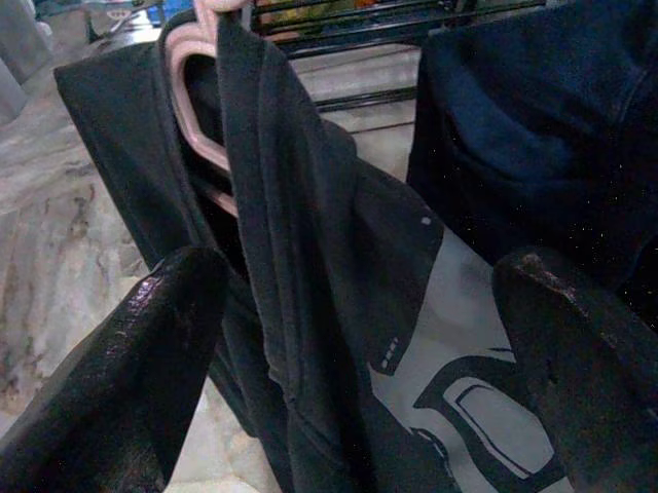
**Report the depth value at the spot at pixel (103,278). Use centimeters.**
Close to 98.4 centimeters.

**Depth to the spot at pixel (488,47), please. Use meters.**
Somewhere near 0.242 meters.

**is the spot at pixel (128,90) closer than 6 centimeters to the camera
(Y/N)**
N

